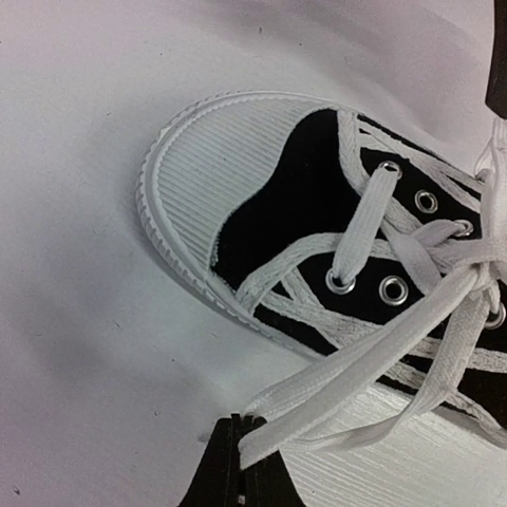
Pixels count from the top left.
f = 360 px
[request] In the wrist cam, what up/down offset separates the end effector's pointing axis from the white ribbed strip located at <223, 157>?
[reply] Up by 6.3 cm
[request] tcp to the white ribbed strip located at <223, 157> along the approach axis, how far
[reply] 5.9 cm
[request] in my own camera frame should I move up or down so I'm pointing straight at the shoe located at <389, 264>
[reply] Up
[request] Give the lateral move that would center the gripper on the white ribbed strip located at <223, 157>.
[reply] Left by 0.8 cm
